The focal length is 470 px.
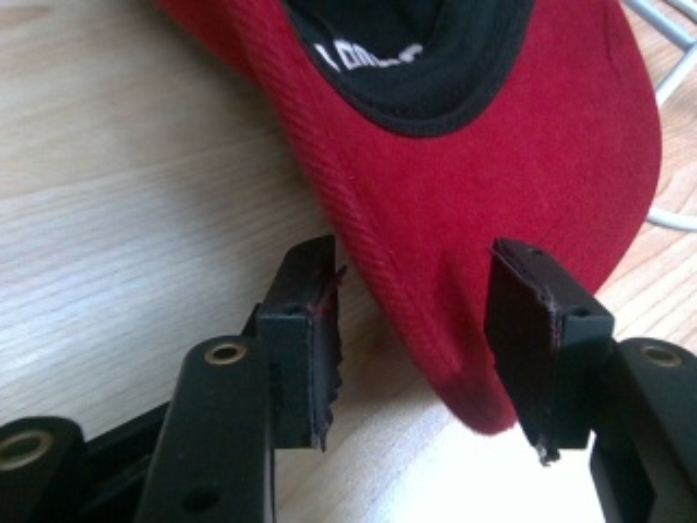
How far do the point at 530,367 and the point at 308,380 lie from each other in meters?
0.039

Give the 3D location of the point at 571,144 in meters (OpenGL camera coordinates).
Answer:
(0.085, 0.044, -0.176)

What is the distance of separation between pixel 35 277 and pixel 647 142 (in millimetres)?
219

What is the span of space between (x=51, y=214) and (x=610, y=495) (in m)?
0.145

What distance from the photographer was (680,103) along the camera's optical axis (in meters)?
0.205

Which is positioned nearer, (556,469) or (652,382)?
(652,382)

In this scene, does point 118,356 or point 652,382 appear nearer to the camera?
point 652,382

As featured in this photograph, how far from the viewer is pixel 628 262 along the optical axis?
0.554 feet

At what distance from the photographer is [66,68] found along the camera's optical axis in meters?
0.149

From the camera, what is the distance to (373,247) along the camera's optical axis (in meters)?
0.091

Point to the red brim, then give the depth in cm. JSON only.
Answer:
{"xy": [519, 140], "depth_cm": 17.0}

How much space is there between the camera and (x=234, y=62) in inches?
5.73

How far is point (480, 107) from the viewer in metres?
0.168

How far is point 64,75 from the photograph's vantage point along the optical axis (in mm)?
148

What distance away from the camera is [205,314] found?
0.435 ft

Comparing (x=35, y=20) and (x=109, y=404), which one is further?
(x=35, y=20)

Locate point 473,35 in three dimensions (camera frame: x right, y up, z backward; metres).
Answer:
(0.046, 0.084, -0.172)

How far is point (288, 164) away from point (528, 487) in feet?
0.400
